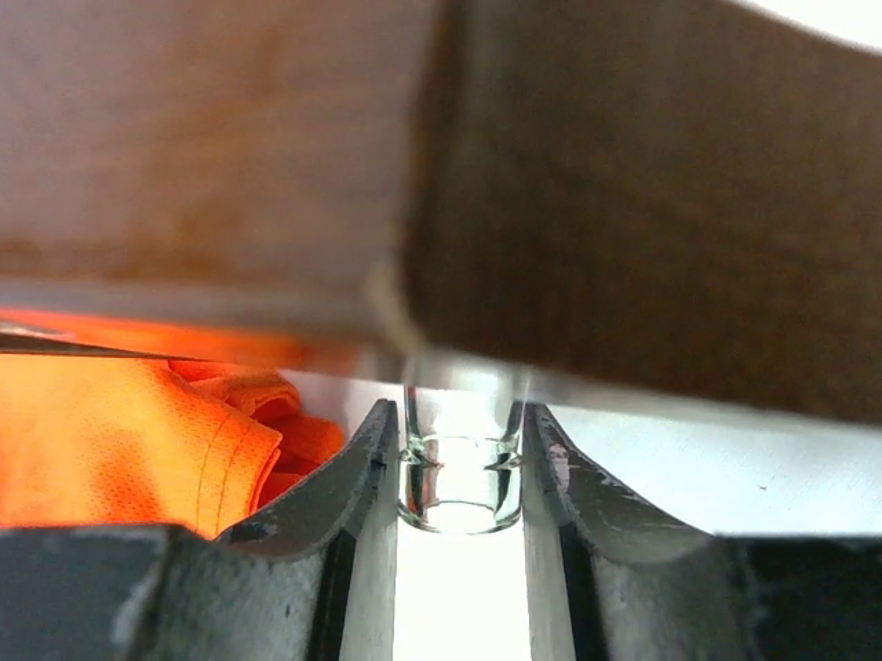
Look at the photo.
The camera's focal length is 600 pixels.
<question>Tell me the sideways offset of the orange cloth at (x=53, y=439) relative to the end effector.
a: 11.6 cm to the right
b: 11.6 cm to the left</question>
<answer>b</answer>
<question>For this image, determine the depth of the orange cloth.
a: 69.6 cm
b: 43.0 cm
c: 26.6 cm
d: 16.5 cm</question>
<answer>d</answer>
